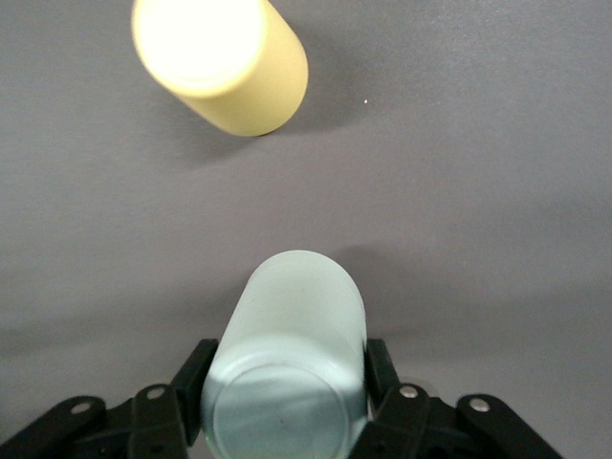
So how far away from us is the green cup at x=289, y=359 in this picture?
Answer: 12 centimeters from the camera.
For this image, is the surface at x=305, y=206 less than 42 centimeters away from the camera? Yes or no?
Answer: Yes
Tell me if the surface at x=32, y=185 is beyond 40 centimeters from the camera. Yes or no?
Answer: No
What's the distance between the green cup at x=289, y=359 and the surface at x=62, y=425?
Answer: About 6 centimeters apart.
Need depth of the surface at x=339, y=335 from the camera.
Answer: That's 13 centimeters.
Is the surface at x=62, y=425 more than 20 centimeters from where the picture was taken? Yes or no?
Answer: No
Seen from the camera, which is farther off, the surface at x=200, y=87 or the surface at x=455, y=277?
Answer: The farther one is the surface at x=455, y=277.
